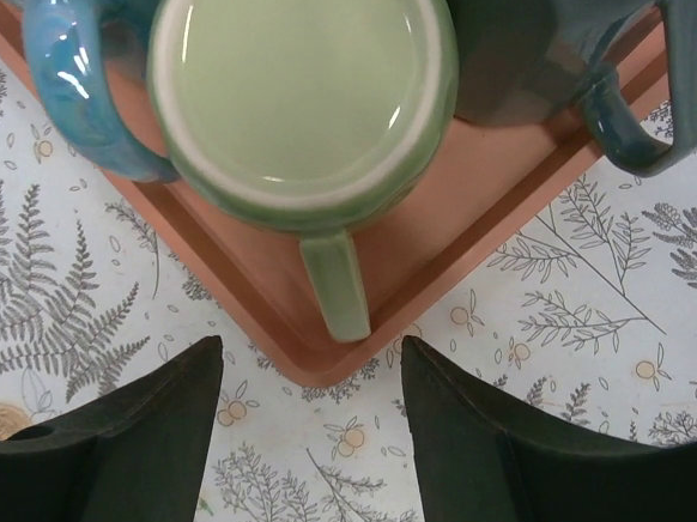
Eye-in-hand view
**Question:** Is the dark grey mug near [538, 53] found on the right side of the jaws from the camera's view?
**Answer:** Yes

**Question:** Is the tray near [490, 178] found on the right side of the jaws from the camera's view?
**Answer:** Yes

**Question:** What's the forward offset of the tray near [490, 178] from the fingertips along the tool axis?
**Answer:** 0.079 metres

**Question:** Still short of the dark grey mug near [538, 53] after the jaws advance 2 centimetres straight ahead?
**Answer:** Yes

